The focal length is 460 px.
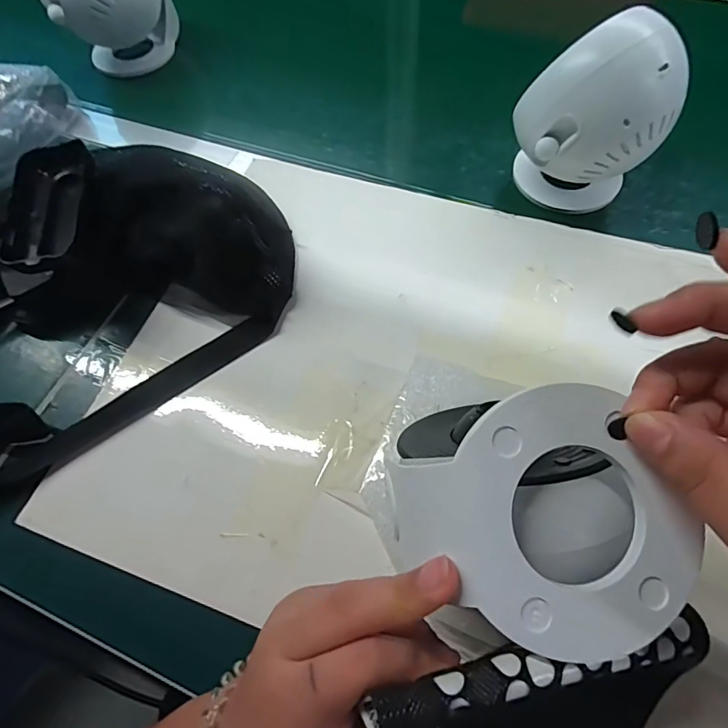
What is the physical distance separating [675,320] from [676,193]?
33.0 centimetres

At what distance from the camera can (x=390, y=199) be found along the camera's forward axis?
16.22 inches

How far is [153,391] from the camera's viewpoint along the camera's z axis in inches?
13.32

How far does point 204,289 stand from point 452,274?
0.631 ft

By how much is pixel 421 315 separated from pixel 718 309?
224 mm

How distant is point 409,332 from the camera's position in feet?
1.136

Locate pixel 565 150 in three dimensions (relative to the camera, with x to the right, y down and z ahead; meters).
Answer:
(0.148, -0.156, 0.329)

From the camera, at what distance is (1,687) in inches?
29.99

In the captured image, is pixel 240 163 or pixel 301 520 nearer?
pixel 301 520

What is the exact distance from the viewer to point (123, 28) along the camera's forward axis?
0.470 m

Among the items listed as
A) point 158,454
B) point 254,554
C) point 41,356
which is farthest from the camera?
point 41,356

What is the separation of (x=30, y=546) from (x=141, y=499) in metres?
0.075

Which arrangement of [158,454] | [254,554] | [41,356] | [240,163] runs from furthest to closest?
[240,163] → [41,356] → [158,454] → [254,554]

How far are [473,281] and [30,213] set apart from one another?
1.094 feet

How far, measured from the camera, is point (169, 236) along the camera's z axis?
335 millimetres

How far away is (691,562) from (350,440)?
0.637 ft

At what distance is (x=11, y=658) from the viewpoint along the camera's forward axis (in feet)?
2.503

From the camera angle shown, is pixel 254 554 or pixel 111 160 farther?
pixel 111 160

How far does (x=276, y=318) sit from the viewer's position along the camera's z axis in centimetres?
35.8

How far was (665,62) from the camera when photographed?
0.291 metres

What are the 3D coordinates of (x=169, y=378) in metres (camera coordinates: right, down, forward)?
(-0.142, 0.010, 0.342)

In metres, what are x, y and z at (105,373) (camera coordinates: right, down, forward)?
(-0.191, 0.007, 0.347)

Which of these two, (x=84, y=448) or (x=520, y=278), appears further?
(x=520, y=278)
